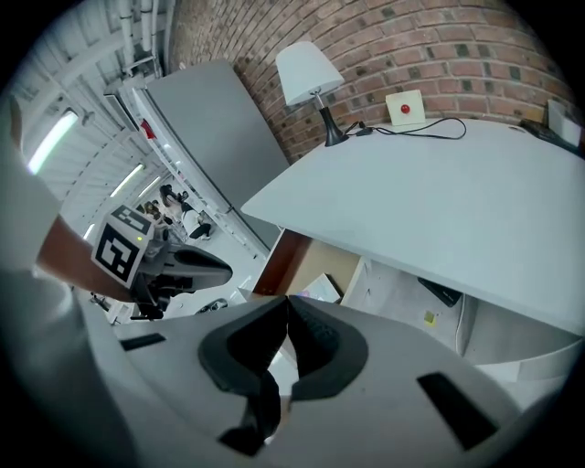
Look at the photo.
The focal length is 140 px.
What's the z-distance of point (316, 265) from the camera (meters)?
Somewhere near 0.441m.
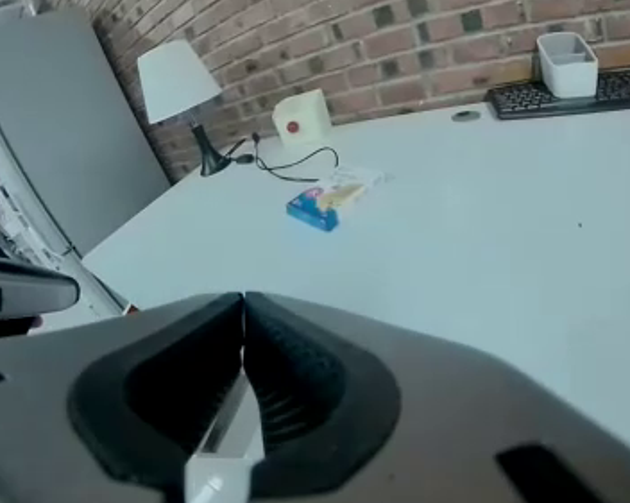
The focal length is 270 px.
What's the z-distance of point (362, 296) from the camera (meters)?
Somewhere near 0.286m.
